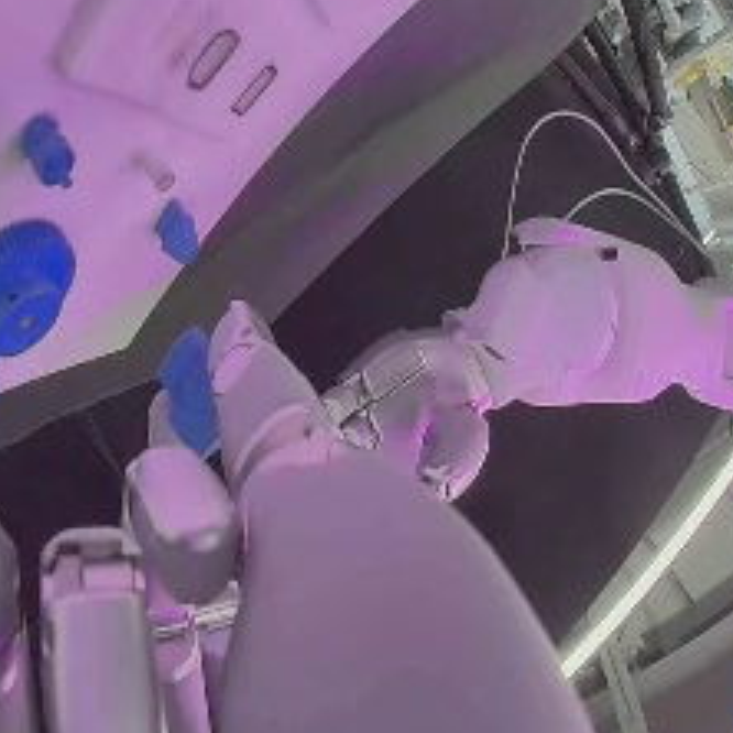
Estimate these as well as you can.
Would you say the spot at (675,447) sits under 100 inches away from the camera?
yes
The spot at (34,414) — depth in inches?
10.6 inches
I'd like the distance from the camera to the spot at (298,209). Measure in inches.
15.8 inches
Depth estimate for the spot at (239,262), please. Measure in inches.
15.5 inches
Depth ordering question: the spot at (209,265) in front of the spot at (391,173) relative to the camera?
yes
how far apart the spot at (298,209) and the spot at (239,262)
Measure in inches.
2.6 inches
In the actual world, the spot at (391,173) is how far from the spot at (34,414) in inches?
16.9 inches
